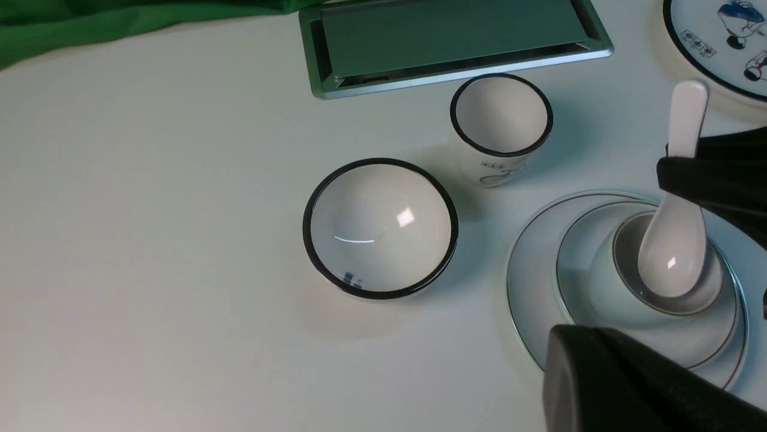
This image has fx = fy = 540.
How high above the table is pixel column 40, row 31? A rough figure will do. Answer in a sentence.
Measured up from the table, pixel column 40, row 31 is at 0.03m.
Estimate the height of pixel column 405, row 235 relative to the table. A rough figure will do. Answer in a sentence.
Relative to the table, the height of pixel column 405, row 235 is 0.02m.
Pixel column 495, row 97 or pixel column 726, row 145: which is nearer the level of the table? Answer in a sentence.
Of pixel column 495, row 97 and pixel column 726, row 145, pixel column 495, row 97 is lower.
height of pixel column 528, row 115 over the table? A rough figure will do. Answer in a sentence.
Relative to the table, the height of pixel column 528, row 115 is 0.06m.
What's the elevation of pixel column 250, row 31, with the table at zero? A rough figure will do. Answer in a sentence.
Measured up from the table, pixel column 250, row 31 is at 0.00m.
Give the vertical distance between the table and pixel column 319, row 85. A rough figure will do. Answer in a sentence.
Relative to the table, the height of pixel column 319, row 85 is 0.00m.
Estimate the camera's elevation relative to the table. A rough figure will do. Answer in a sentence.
The lens's height over the table is 0.41m.
